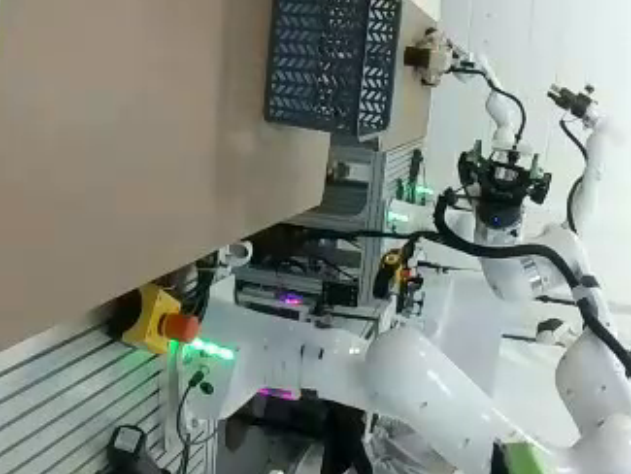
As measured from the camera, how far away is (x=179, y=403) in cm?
103.7

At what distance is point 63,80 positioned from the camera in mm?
483

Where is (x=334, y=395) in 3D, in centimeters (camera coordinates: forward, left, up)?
(101.1, -3.0, -23.2)

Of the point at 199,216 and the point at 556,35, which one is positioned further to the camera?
the point at 556,35

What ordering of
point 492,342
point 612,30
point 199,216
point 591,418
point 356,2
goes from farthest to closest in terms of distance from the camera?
1. point 612,30
2. point 492,342
3. point 591,418
4. point 356,2
5. point 199,216

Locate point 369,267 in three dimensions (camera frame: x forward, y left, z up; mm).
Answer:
(2944, -230, -125)

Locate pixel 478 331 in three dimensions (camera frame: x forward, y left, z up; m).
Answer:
(3.068, -0.734, -0.416)

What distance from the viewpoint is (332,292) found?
308.0 centimetres

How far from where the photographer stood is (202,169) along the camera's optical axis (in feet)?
2.45

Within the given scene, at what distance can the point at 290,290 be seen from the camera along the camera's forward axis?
3163 millimetres

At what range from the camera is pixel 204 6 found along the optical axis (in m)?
0.68

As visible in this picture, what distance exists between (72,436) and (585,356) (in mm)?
789

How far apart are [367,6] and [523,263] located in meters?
0.58

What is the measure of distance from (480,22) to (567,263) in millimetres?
4028

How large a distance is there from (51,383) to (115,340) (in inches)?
5.52

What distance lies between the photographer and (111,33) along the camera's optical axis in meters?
0.53

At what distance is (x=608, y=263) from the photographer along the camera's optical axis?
15.814 feet

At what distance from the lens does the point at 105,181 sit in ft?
1.85

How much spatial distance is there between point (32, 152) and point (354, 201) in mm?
2558

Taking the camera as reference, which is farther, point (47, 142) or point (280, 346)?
point (280, 346)

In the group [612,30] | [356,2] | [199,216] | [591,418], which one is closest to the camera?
[199,216]

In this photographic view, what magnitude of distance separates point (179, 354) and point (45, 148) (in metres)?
0.61

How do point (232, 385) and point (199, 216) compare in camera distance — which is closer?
point (199, 216)
